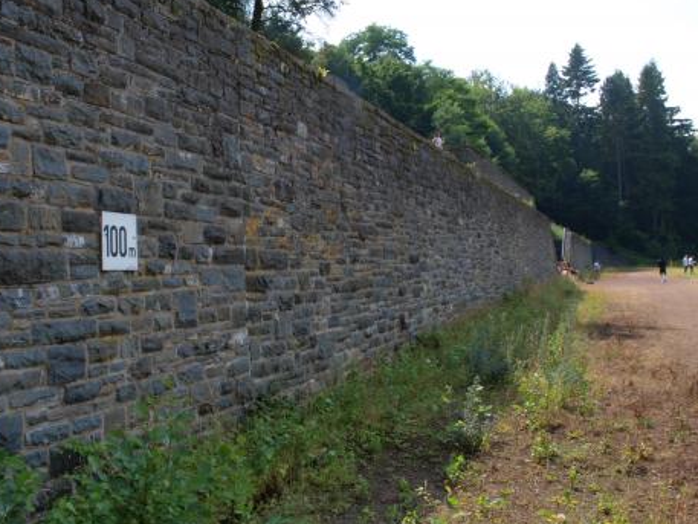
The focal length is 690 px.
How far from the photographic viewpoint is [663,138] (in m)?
78.9

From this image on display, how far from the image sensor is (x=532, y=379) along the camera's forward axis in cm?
830

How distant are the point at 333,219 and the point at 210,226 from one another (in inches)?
109

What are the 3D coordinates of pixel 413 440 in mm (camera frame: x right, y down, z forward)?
(592, 1660, 6487)

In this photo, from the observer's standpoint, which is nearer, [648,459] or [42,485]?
[42,485]

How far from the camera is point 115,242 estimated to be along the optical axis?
4738 mm

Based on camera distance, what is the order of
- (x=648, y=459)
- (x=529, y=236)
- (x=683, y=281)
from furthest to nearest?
(x=683, y=281) > (x=529, y=236) > (x=648, y=459)

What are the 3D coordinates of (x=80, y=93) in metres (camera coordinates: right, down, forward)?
(-1.77, -1.10, 4.47)

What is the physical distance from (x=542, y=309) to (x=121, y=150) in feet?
49.2

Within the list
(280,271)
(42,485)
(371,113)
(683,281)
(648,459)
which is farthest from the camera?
(683,281)

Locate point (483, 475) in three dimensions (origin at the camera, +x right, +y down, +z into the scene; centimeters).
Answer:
(106, 169, 553)

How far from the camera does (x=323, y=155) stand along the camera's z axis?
819 centimetres

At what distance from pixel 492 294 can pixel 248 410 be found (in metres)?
12.8

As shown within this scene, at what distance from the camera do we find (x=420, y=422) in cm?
701

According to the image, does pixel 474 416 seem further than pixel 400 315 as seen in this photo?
No

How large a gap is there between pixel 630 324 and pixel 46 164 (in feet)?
47.9

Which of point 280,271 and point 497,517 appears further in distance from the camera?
point 280,271

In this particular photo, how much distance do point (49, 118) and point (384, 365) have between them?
6307 millimetres

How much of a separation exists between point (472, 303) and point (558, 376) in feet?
26.7

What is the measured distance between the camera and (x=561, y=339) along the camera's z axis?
10.5 m

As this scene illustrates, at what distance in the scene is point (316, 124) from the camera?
8.04m

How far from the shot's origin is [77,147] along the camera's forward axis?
4.44m

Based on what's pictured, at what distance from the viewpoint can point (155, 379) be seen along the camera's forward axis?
5.14m
